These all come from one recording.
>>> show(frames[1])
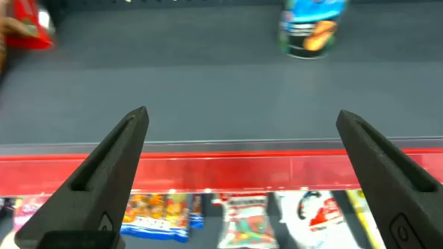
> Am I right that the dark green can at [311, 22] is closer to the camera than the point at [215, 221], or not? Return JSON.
{"value": true}
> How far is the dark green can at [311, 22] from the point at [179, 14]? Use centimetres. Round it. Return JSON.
{"value_cm": 18}
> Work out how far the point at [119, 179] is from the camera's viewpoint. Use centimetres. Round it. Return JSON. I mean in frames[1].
{"value_cm": 9}
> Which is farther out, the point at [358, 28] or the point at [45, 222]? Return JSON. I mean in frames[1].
{"value": "point at [358, 28]"}
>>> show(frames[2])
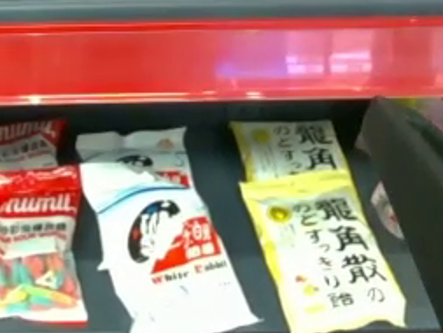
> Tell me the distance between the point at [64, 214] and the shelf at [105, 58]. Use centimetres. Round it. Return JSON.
{"value_cm": 33}
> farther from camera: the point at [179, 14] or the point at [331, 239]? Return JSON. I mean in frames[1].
{"value": "point at [331, 239]"}
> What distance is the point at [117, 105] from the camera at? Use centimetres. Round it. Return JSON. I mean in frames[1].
{"value_cm": 22}
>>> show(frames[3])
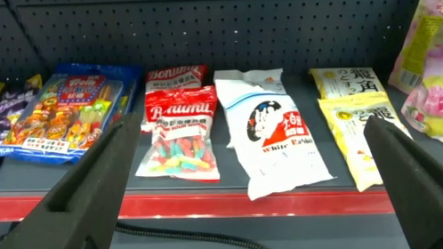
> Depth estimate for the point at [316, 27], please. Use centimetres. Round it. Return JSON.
{"value_cm": 49}
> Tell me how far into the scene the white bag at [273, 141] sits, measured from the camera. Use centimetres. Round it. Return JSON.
{"value_cm": 40}
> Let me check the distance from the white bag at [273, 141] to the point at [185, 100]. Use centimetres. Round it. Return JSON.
{"value_cm": 16}
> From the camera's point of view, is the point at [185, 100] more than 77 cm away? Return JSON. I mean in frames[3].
{"value": false}
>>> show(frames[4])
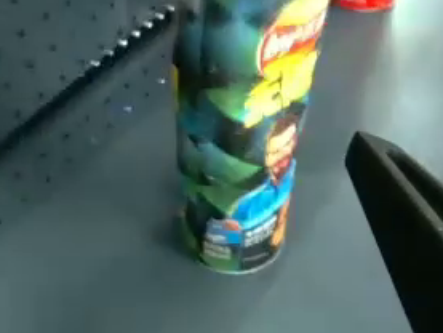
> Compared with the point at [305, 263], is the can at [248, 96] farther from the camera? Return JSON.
{"value": false}
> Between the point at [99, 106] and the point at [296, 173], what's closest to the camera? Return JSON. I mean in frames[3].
{"value": "point at [296, 173]"}
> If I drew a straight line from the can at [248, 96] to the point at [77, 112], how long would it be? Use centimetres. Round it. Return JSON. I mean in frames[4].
{"value_cm": 16}
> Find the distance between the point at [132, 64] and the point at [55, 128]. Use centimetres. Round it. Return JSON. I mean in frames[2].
{"value_cm": 40}
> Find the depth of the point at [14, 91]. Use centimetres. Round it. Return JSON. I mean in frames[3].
{"value_cm": 54}
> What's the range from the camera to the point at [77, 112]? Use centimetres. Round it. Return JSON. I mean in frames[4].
{"value_cm": 34}
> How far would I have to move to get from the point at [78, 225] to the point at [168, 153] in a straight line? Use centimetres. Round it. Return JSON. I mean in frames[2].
{"value_cm": 13}
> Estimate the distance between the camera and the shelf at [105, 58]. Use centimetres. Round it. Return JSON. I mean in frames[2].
{"value_cm": 24}
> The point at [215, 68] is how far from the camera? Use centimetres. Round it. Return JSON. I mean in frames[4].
{"value_cm": 22}
